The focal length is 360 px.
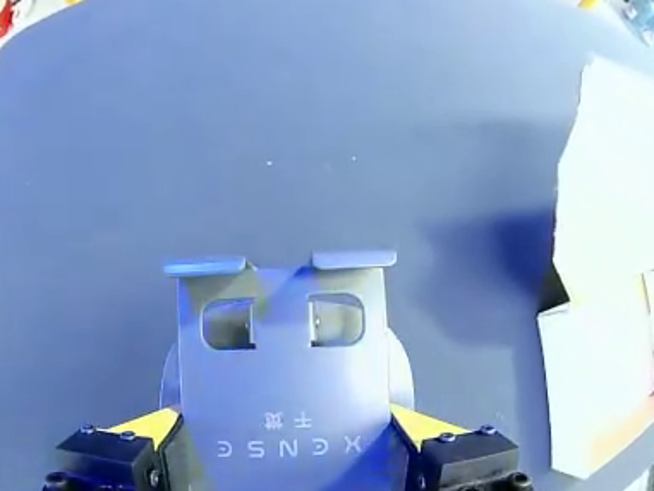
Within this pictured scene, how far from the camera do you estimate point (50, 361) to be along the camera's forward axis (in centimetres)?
19.4

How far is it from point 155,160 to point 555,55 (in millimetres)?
475

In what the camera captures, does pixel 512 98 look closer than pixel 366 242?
No

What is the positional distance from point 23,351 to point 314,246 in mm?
235

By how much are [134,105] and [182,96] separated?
0.042 metres

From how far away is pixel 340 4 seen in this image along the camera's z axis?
1.027 feet

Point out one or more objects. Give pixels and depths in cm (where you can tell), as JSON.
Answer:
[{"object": "box", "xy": [613, 339]}, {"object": "stand", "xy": [284, 390], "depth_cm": 9.2}]

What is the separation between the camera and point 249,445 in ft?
0.293

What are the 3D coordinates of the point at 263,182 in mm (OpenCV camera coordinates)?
(-44, -44, 250)

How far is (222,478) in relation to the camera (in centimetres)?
8.6

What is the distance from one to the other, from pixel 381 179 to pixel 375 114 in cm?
5.9

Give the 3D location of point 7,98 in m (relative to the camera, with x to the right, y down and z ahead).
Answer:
(-0.317, -0.163, 0.239)

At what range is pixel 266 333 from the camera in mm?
93

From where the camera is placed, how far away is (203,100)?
0.859 feet

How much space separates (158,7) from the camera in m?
0.287

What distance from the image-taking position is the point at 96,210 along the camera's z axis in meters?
0.228

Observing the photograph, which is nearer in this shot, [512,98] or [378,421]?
[378,421]

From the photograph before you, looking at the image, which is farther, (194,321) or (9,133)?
(9,133)
